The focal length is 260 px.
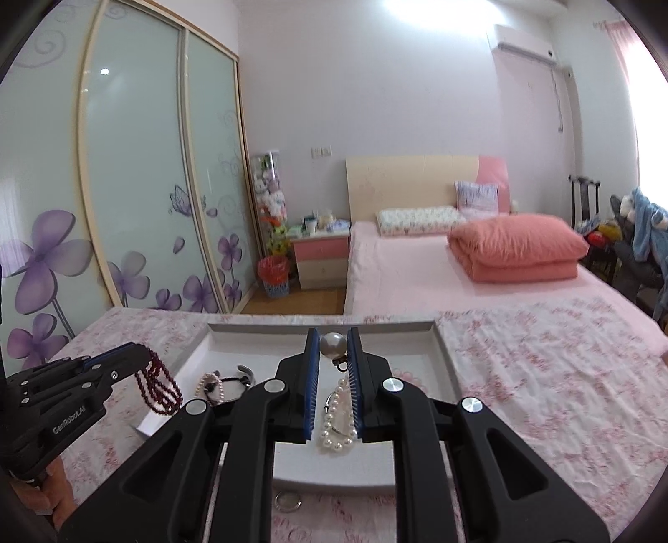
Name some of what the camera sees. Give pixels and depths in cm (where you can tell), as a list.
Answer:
- large grey pearl [333, 346]: 12.0 cm
- small pearl bracelet [209, 384]
- silver ring [288, 501]
- silver cuff [246, 372]: 29.3 cm
- tray [443, 359]: 26.2 cm

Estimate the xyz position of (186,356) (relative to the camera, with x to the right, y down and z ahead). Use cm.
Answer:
(-20.0, 11.6, 29.7)

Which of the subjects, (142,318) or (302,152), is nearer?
(142,318)

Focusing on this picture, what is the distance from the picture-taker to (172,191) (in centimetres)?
123.4

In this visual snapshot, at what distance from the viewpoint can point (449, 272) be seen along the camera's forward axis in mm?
1186

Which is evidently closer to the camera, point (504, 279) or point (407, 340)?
point (407, 340)

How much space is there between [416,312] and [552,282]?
2.482ft

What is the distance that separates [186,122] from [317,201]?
1323mm

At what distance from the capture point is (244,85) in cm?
185.5

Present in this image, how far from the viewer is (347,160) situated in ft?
6.660

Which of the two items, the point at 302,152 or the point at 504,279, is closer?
the point at 504,279

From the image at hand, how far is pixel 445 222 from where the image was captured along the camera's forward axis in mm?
1677

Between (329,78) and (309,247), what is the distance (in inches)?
60.13

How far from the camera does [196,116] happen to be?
134.1cm

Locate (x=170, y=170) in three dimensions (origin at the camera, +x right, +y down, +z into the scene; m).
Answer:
(-0.947, -0.584, 1.198)

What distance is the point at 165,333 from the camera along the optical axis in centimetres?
39.5

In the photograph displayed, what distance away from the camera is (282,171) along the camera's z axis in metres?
2.169

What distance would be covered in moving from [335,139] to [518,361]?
217.8cm
